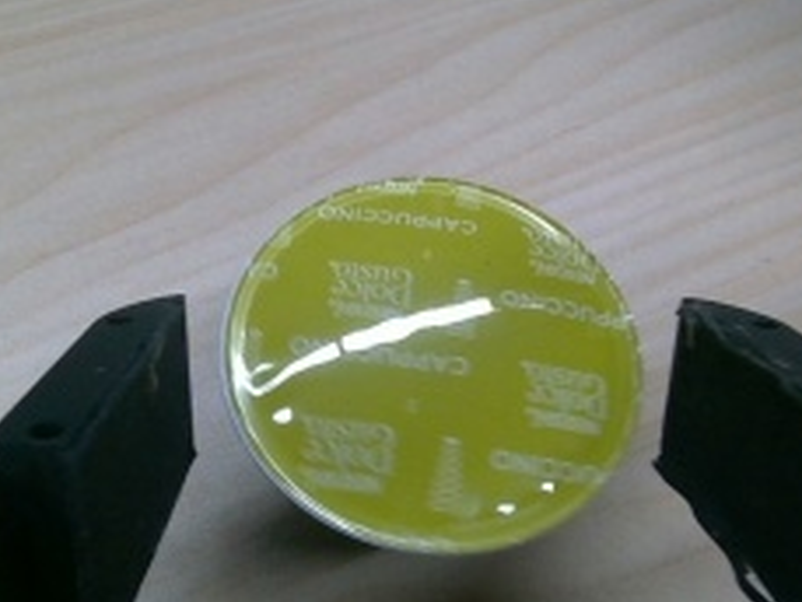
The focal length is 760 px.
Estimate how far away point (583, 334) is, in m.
0.086
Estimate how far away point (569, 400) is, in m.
0.082
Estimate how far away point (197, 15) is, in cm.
18.1
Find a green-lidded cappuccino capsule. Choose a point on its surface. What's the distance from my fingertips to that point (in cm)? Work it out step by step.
Where the fingertips would meet: at (429, 362), depth ≈ 11.4 cm
Green-lidded cappuccino capsule: at (432, 372), depth ≈ 8.3 cm
Forward = object depth − fingertip depth = 8.3 − 11.4 = -3.1 cm
Right of the fingertips ≈ -0.2 cm
Down from the fingertips ≈ -0.1 cm
Straight-line distance = √(forward² + right² + down²) = √((-3.1)² + (-0.2)² + (-0.1)²) = 3.1 cm
